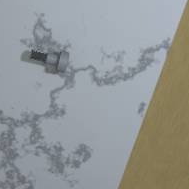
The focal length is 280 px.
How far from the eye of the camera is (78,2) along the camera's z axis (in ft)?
1.250

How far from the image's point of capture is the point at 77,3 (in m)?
0.381

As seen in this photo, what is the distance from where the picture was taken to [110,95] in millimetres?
436

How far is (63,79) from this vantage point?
417 mm

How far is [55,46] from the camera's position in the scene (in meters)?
0.398
